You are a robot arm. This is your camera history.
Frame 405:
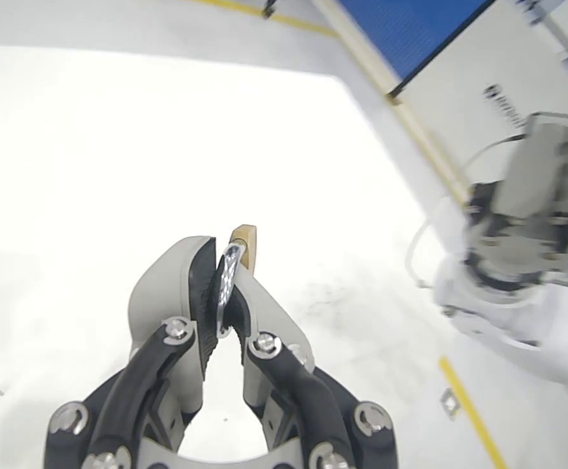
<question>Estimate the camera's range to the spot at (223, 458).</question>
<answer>0.250 meters</answer>
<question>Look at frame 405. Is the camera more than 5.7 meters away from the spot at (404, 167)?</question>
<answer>nope</answer>
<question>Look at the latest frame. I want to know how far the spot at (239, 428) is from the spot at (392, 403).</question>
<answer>0.241 meters</answer>
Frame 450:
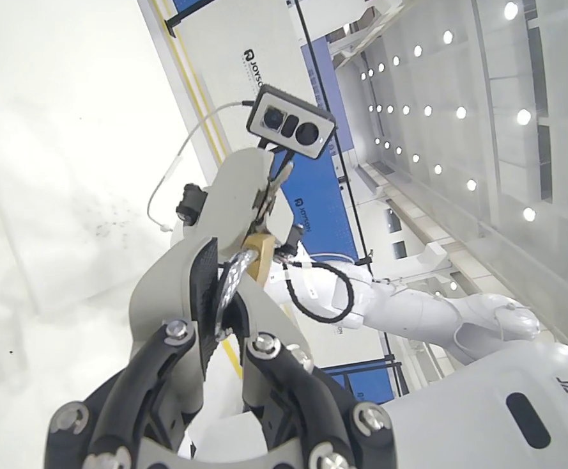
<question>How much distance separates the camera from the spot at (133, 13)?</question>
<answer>0.593 meters</answer>
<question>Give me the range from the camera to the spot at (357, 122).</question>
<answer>7.762 meters</answer>
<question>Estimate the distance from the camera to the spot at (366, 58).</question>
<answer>7.419 meters</answer>
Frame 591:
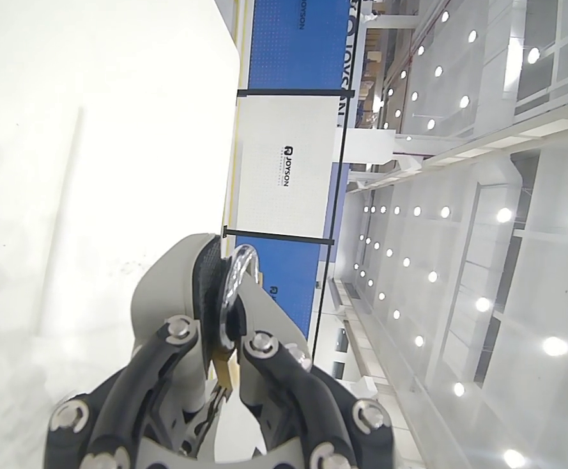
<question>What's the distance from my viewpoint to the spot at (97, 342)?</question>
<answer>0.296 meters</answer>
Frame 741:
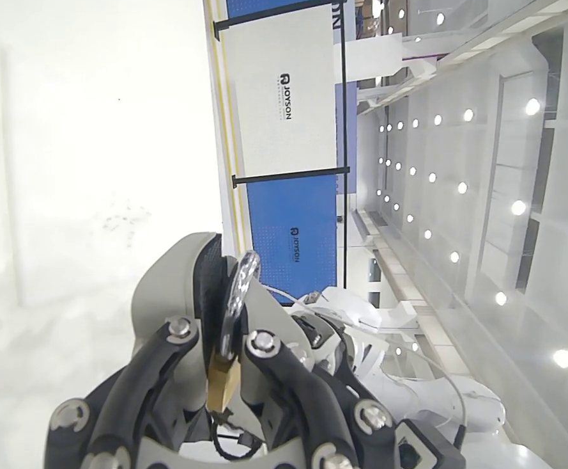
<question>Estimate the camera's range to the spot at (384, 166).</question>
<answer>8.063 meters</answer>
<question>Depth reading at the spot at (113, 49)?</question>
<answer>0.338 meters</answer>
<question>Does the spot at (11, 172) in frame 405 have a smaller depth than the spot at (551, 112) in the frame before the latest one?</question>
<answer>yep</answer>
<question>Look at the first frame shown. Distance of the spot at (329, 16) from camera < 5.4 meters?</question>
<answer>yep</answer>
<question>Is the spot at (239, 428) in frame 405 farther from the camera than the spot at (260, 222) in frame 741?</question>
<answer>nope</answer>
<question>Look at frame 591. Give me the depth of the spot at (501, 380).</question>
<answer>5.421 meters</answer>
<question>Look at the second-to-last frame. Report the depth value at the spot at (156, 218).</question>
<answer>0.408 meters</answer>
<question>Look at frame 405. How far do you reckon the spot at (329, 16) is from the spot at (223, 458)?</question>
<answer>3.845 meters</answer>
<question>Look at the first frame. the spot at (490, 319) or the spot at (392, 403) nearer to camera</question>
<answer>the spot at (490, 319)</answer>
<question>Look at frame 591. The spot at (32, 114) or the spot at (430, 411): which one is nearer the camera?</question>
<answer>the spot at (32, 114)</answer>
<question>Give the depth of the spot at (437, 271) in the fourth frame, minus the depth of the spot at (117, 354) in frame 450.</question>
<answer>7.198 meters</answer>
